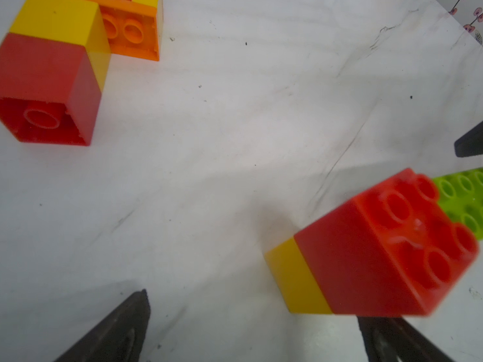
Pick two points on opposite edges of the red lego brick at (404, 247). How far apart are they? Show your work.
True span ≈ 4.7 cm
Endpoints: (325, 297), (449, 219)
Apparent span = √((449 - 325)² + (297 - 219)²) = 146 px
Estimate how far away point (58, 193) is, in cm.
10.9
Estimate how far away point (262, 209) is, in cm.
13.8
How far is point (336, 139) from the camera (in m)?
0.188
